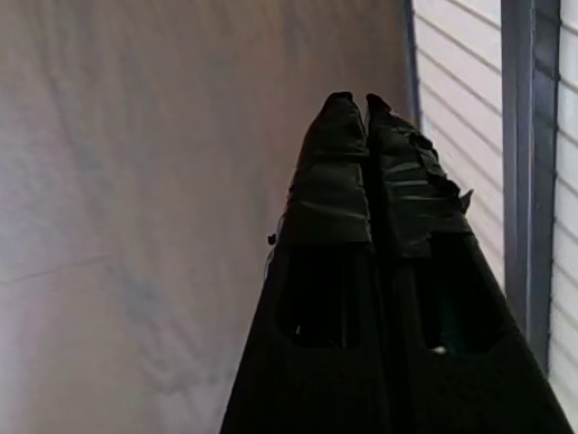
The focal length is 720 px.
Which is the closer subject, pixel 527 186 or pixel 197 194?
pixel 527 186

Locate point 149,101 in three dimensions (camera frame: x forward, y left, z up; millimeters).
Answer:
(518, 101, 84)

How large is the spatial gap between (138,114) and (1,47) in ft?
0.335

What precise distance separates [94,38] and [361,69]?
198 mm

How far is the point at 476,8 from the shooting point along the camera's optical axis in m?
0.325

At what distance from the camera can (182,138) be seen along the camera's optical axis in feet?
1.767

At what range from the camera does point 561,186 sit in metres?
0.285

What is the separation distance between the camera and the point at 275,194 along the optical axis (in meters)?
0.581

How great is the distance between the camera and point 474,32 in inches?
13.20

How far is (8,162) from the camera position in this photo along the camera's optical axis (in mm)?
517

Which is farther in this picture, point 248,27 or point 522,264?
point 248,27

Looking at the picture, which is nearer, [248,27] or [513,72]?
[513,72]

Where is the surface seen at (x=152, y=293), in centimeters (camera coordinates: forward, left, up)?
(60.3, 11.3, -6.2)

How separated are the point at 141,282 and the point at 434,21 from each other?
0.334m

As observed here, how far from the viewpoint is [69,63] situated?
491 mm

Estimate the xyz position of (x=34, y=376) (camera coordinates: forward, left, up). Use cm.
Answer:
(61.7, 21.4, -13.3)

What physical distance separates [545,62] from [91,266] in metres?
0.415

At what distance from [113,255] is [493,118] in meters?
0.344

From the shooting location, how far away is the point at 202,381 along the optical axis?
666mm

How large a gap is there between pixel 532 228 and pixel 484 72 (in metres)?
0.081

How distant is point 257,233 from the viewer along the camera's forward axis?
597mm
